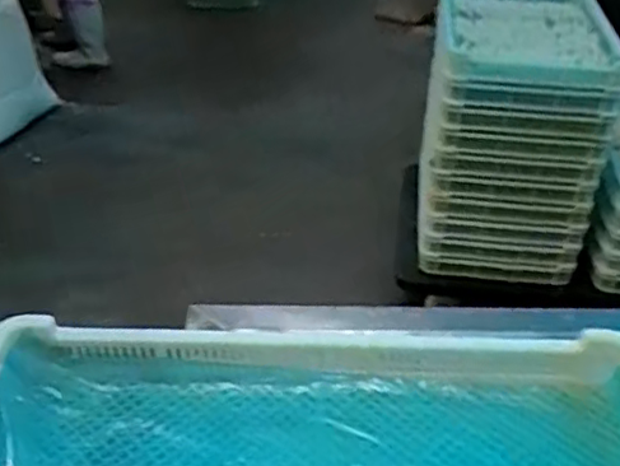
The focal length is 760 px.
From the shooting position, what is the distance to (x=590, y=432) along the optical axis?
2.181 ft

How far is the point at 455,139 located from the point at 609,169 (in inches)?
14.69

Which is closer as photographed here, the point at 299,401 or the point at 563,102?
the point at 299,401

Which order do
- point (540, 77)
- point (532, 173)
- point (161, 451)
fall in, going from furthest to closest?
point (532, 173), point (540, 77), point (161, 451)

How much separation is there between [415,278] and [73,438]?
1.39 m

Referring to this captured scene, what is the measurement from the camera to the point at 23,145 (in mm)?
2463

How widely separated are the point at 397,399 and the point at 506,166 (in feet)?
3.82

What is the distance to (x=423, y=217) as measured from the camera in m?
1.95

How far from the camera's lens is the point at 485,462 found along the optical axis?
63.6 cm

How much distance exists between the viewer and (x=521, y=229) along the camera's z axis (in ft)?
6.10

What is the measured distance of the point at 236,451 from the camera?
64.4cm

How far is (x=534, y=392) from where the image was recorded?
703 millimetres

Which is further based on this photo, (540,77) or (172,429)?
(540,77)

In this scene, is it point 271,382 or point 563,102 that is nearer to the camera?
point 271,382

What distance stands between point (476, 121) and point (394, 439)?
3.791 feet

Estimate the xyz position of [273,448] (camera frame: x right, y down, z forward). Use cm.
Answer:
(-3.2, 18.6, 64.9)

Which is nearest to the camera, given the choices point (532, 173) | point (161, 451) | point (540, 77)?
point (161, 451)

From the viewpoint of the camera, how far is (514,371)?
0.71m

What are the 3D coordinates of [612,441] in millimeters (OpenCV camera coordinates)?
(268, 184, 656)

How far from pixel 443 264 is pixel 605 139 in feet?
1.67

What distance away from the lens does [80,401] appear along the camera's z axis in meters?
0.69

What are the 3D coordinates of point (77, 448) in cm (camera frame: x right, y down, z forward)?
(-19.8, 18.3, 64.5)

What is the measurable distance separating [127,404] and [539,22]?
1492 millimetres
